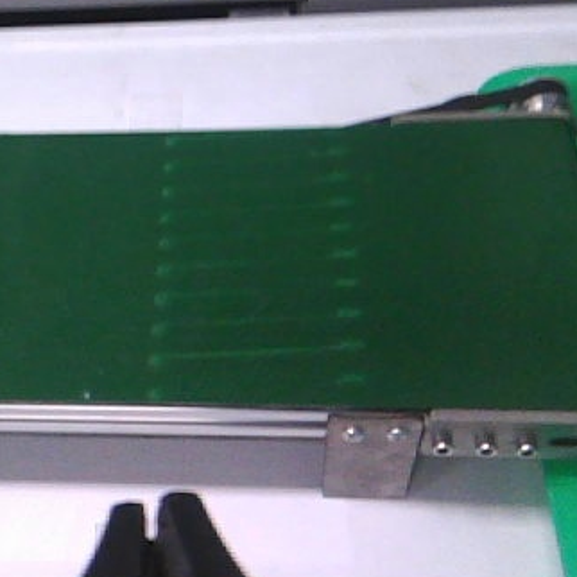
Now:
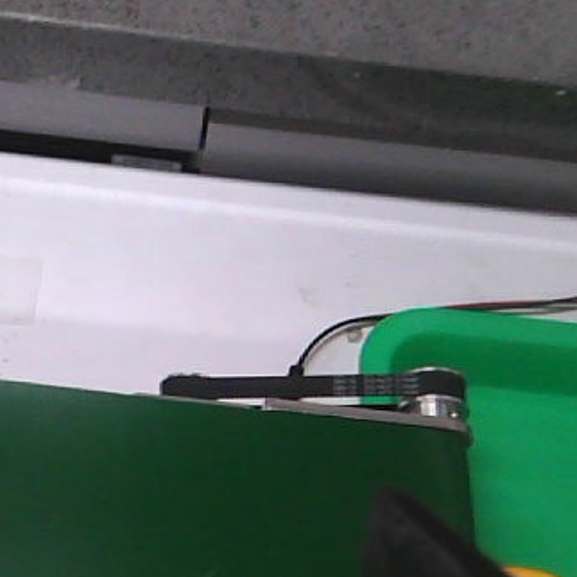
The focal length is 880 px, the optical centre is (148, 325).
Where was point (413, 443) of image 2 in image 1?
[525, 133]
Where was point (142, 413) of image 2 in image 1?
[289, 139]
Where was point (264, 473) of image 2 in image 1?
[397, 168]
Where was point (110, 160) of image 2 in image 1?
[227, 15]
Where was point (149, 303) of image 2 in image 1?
[278, 112]
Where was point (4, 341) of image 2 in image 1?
hidden
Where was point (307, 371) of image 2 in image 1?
hidden
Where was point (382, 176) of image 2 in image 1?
out of view
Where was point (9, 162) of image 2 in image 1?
[143, 29]
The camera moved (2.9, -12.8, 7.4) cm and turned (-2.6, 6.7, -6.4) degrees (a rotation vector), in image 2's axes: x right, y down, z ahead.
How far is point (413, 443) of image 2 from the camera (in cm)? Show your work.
Same point in image 1: (525, 133)
Lens distortion: small
Corrected for the turn = (525, 133) rotated by (2.6, -6.7, 6.4) degrees = (432, 136)
Parallax in y = 136 - 443 = -307 px
Pixels from centre = 136 - 325 = -189 px
Depth = (focal length * move down - pixels from centre * move ahead) / parallax = (880 * (-12.8) - (-189) * 7.4) / (-307) = (-11264 - (-1398.6)) / (-307) = -9865.4 / (-307) = 32.1 cm
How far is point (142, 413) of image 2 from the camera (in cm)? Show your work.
Same point in image 1: (289, 139)
Lens distortion: small
Corrected for the turn = (289, 139) rotated by (2.6, -6.7, 6.4) degrees = (208, 111)
Parallax in y = 111 - 413 = -302 px
Pixels from centre = 111 - 325 = -214 px
Depth = (focal length * move down - pixels from centre * move ahead) / parallax = (880 * (-12.8) - (-214) * 7.4) / (-302) = (-11264 - (-1583.6)) / (-302) = -9680.4 / (-302) = 32.1 cm
